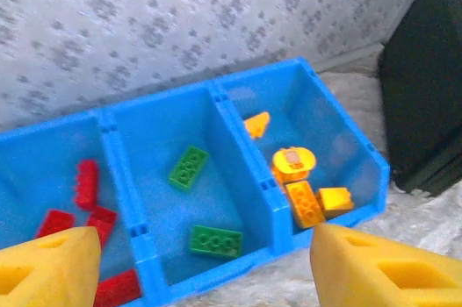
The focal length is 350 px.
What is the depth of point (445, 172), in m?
0.443
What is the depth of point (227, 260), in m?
0.439
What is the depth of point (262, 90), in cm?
53.8
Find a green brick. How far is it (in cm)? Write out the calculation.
Position in the image: (209, 241)
Endpoints: (191, 238), (241, 246)
Size in pixels = sqrt((241 - 191)^2 + (246 - 238)^2) = 51 px
True size ≈ 6.5 cm
Distance from the camera = focal length * true size / size in pixels = 350 * 6.5 / 51 = 44.6 cm
